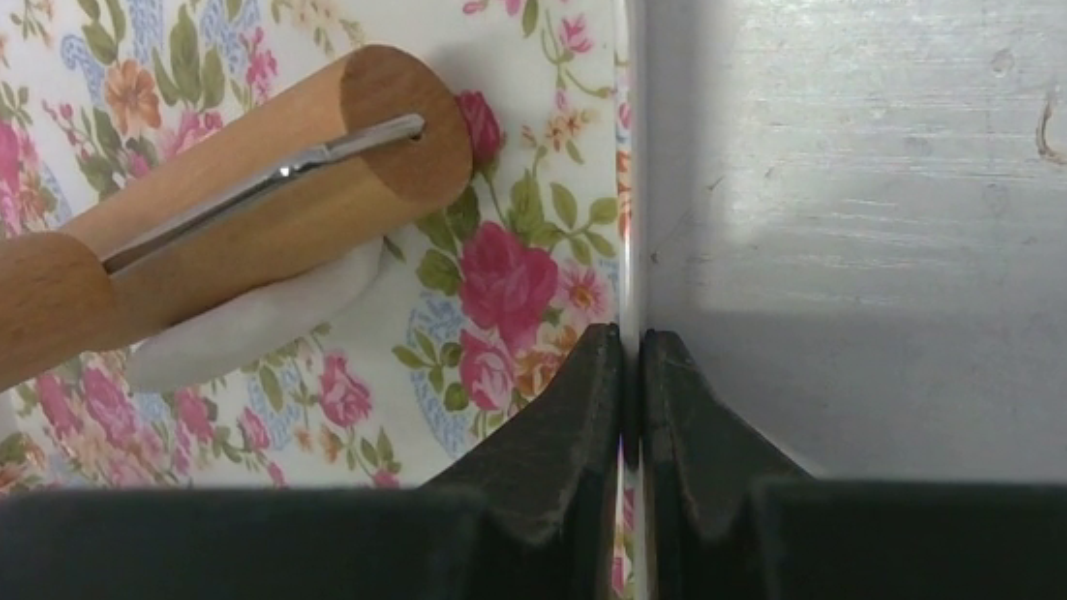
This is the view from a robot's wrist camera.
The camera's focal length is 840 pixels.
teleop here, will the dough fit between the pads at 3 centimetres open?
Answer:
yes
How far off is the dough from whoever took this picture? No need to be exact.
Answer:
~16 centimetres
